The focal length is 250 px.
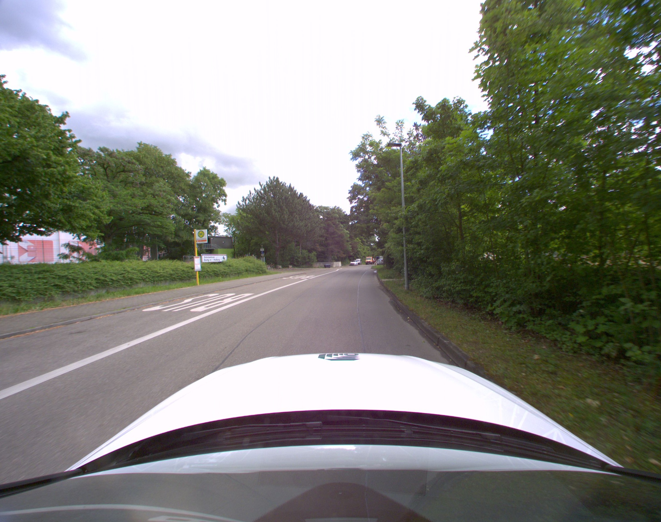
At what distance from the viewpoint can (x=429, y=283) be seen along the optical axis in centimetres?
838

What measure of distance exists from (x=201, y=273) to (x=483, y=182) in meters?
17.3

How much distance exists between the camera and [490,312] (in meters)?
5.57

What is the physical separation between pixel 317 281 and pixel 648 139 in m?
15.9

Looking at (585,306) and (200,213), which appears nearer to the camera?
(585,306)

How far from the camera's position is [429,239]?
740 cm

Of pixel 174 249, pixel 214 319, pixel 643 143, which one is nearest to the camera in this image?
pixel 643 143

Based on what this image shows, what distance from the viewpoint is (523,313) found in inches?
179

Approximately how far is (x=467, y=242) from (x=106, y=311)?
33.4 feet

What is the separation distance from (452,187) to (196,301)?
930 centimetres

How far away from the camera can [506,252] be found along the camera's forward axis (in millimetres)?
5106

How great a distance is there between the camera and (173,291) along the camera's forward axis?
12.0 metres

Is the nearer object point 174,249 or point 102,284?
point 102,284

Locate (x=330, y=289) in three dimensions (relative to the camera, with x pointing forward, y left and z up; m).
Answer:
(12.64, 0.23, -1.49)

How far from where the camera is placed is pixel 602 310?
3331 mm

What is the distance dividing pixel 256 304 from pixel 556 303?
25.6ft

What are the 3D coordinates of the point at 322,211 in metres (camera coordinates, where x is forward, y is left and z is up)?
(63.95, 3.35, 12.31)

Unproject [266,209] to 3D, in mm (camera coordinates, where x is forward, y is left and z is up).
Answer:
(35897, 10016, 7206)

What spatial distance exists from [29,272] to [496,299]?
14.9m

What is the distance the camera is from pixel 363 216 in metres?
24.0

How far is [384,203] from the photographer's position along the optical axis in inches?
441

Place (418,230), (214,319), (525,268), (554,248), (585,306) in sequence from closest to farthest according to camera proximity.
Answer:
(585,306), (525,268), (554,248), (214,319), (418,230)

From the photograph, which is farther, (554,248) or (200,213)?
(200,213)
